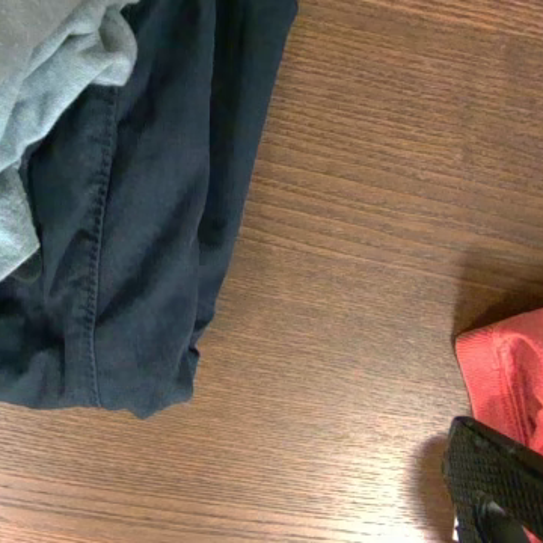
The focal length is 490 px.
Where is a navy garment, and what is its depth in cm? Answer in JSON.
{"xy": [80, 334], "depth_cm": 18.2}
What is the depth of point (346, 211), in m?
0.214
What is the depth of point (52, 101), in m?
0.146
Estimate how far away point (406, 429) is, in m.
0.240
